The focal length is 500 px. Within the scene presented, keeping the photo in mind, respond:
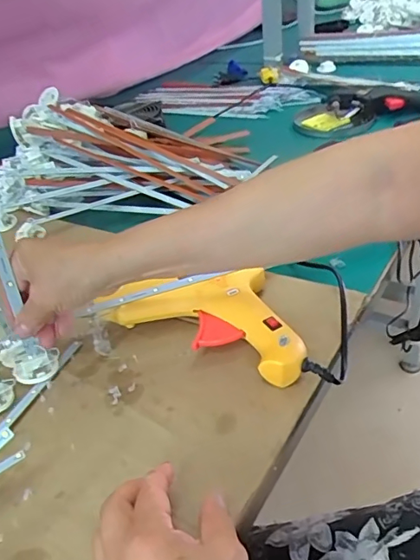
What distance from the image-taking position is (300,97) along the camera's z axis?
3.320ft

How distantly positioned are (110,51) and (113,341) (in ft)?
2.992

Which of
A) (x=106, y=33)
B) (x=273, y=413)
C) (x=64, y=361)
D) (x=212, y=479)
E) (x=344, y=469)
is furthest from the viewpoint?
(x=344, y=469)

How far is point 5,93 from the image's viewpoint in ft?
3.328

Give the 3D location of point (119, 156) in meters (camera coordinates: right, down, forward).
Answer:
(-0.132, -0.178, 0.736)

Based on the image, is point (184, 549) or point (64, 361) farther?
point (64, 361)

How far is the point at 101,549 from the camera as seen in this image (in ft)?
0.899

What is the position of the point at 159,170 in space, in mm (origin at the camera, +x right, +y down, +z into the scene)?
(-72, -155, 720)

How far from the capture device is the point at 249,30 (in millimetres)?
1597

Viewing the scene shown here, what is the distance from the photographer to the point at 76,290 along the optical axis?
37.9 centimetres

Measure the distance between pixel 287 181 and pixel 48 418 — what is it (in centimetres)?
26.5

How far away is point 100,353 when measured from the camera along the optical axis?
1.508 feet

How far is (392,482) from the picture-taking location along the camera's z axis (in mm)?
1284

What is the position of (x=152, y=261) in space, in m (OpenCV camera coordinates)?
(-0.043, -0.013, 0.374)

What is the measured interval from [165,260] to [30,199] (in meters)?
0.395

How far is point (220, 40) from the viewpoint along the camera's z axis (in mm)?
1469

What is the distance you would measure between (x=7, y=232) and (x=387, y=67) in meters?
0.864

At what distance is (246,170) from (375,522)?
1.631 feet

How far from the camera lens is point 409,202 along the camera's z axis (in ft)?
1.006

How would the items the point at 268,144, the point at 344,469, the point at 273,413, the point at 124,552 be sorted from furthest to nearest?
1. the point at 344,469
2. the point at 268,144
3. the point at 273,413
4. the point at 124,552

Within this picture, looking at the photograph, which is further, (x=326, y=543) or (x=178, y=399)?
(x=326, y=543)

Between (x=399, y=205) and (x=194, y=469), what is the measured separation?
0.224 meters
